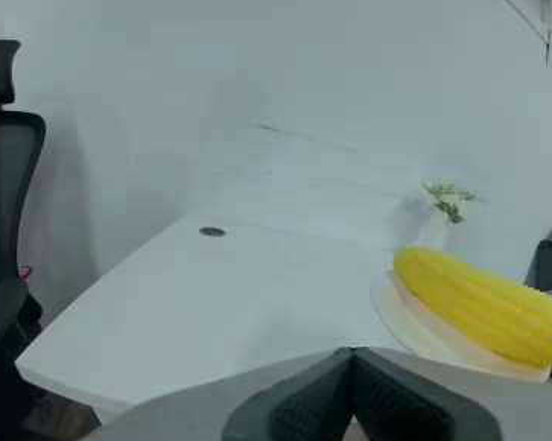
proximity winner the spot at 412,415 vs the spot at 163,294	The spot at 412,415.
proximity winner the spot at 408,35 vs the spot at 467,227	The spot at 408,35.
the spot at 432,84 z-depth	69.4 centimetres.
depth of the spot at 472,58	65.6 centimetres.
the spot at 195,164 depth (from camera)	76.2 centimetres.
